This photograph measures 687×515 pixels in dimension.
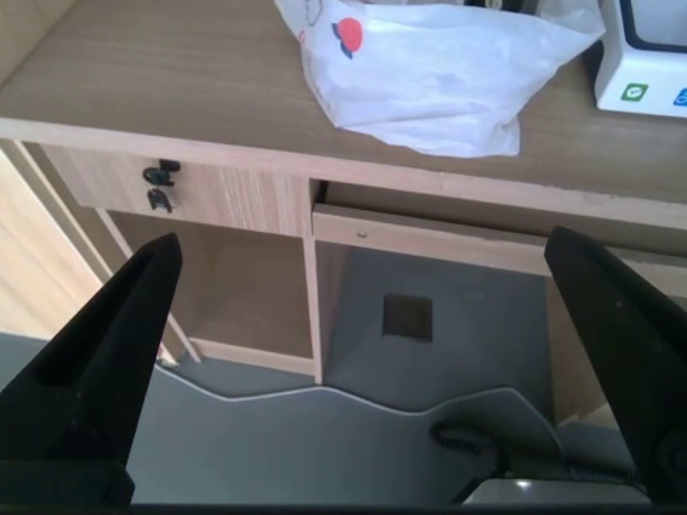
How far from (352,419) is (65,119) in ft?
2.50

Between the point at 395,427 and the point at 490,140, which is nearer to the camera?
the point at 490,140

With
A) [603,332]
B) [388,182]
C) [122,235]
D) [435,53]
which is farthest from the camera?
[122,235]

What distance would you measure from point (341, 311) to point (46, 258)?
61.7 cm

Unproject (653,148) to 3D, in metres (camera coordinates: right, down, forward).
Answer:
(0.266, -0.094, 0.425)

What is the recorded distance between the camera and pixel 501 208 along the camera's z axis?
0.47 meters

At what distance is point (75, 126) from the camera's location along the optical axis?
0.41 m

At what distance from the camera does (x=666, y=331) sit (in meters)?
0.09

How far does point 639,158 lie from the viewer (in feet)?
1.37

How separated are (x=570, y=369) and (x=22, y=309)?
105.3cm

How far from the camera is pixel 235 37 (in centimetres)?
49.6

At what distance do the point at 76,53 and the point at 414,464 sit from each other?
0.86 metres

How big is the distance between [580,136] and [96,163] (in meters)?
0.46

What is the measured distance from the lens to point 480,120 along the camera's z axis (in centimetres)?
37.5

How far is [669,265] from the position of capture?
47.7 cm

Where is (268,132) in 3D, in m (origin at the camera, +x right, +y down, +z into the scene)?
(-0.067, -0.110, 0.415)

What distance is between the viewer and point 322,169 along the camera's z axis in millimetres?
410

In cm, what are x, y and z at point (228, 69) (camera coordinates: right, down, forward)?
(-11.5, -18.7, 46.6)

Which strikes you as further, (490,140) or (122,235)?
(122,235)

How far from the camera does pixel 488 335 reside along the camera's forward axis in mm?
1079

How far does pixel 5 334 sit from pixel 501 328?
113.9 centimetres

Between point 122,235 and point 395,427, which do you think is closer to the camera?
point 122,235

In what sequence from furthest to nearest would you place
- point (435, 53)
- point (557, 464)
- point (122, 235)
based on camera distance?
point (557, 464), point (122, 235), point (435, 53)
